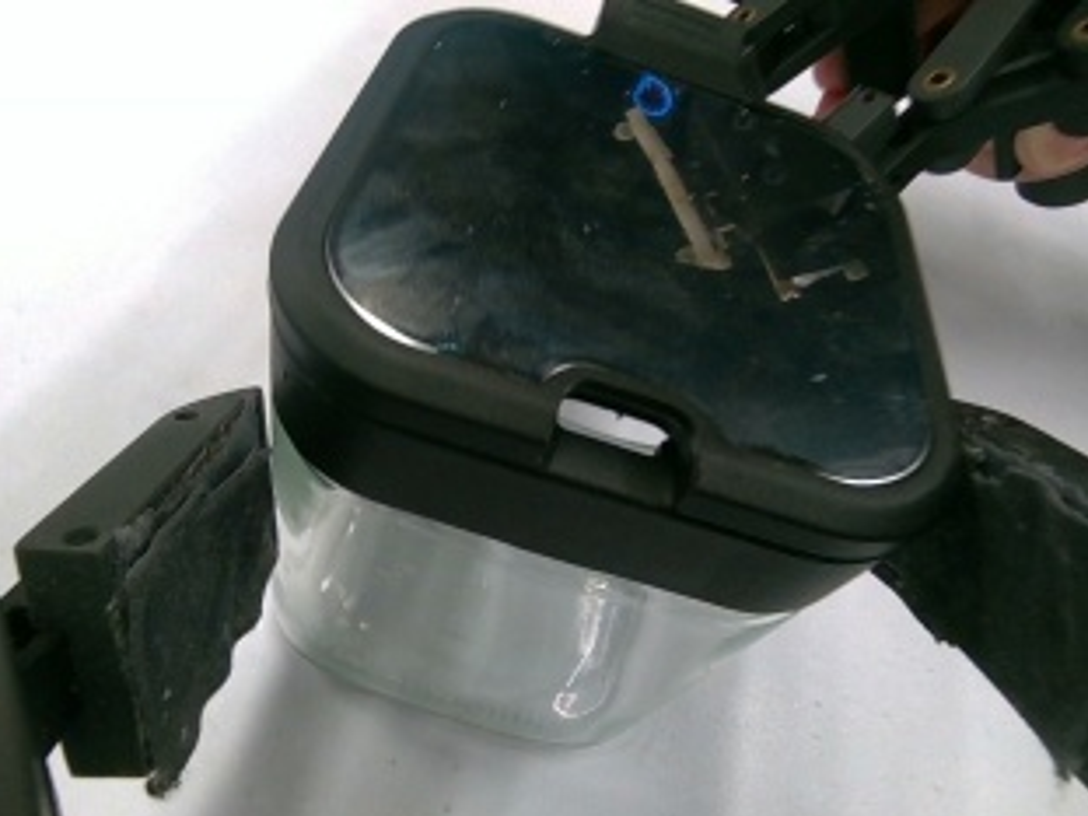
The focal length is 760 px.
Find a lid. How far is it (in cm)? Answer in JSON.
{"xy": [599, 309], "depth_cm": 8.1}
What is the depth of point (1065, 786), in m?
0.157
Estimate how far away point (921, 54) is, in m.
0.183
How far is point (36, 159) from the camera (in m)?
0.192
